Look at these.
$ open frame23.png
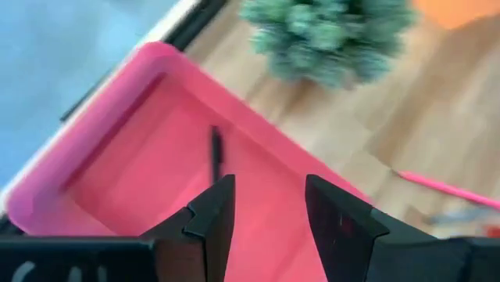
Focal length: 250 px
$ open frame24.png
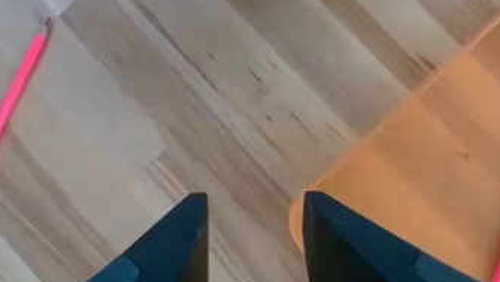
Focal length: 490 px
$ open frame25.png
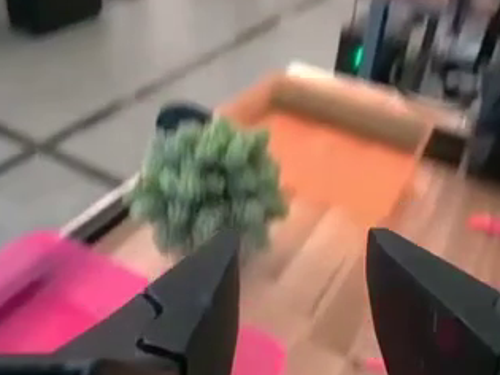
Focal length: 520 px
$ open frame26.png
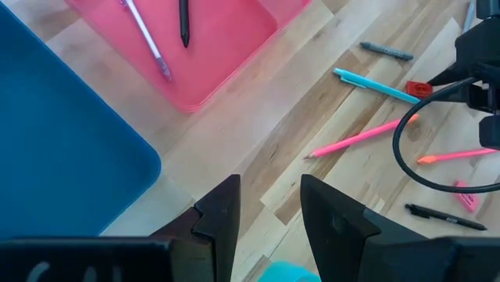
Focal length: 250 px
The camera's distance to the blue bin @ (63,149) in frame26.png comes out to 24.1 centimetres.
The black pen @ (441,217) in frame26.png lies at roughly 34.8 centimetres from the camera.
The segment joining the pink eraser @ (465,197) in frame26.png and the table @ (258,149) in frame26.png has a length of 31.8 centimetres.
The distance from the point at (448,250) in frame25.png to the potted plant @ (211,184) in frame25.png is 29.3 centimetres.
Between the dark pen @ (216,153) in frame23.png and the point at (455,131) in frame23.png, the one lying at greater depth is the point at (455,131) in frame23.png.
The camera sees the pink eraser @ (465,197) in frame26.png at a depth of 36.3 centimetres.
